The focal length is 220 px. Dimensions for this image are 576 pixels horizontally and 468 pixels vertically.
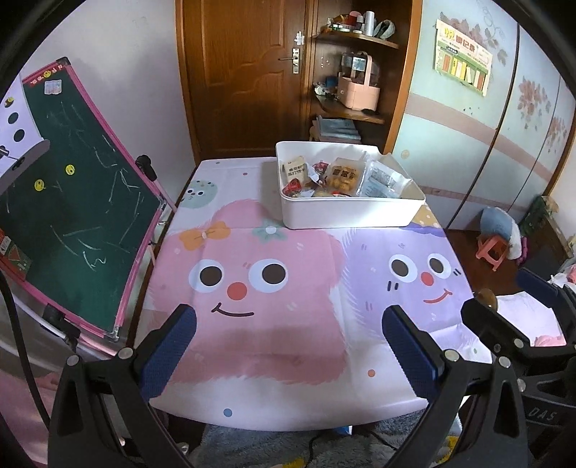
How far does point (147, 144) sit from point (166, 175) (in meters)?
0.294

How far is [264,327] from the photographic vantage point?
0.319 m

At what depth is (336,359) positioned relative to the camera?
288mm

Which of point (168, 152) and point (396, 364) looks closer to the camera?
point (396, 364)

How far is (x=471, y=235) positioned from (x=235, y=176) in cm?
194.7

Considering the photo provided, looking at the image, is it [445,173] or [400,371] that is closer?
[400,371]

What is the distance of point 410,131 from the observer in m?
0.877

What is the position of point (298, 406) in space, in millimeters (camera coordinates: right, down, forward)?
(17, 221, 242)

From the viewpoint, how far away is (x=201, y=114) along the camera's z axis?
136.4 centimetres

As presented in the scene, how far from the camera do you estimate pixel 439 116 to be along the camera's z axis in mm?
777

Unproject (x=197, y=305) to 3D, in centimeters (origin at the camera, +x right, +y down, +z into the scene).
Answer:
(-14.7, 10.2, 33.6)

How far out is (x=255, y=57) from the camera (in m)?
1.058

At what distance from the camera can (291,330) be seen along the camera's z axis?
318 millimetres

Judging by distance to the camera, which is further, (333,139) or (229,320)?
(333,139)

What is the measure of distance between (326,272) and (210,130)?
1.574m

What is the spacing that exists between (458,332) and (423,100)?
100.5cm

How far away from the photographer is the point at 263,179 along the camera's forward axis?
56.4 centimetres
